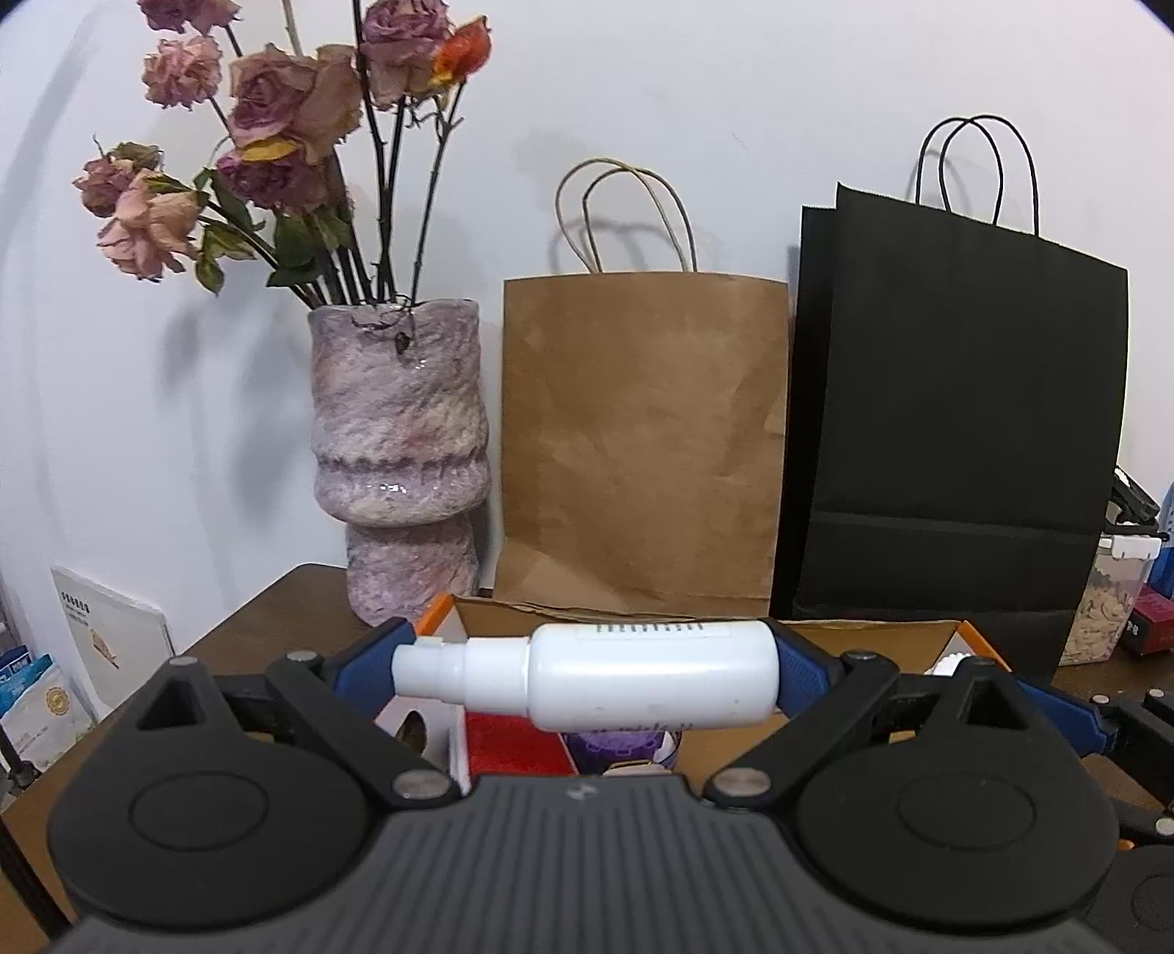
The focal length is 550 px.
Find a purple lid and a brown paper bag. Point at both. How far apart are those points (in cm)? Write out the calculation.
Purple lid: at (593, 750), depth ≈ 23.9 cm
Brown paper bag: at (646, 385), depth ≈ 35.0 cm
Gap in the image plane ≈ 19.4 cm
Depth gap = 35.0 − 23.9 = 11.1 cm
Distance = √(gap in the image plane² + depth gap²) = √(19.4² + 11.1²) = 22.4 cm
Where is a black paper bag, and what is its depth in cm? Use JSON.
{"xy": [960, 352], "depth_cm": 26.6}
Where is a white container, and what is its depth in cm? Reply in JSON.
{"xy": [577, 677], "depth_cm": 11.5}
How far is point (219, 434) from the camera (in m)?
0.498
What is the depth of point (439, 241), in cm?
40.3
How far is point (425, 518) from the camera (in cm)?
34.6
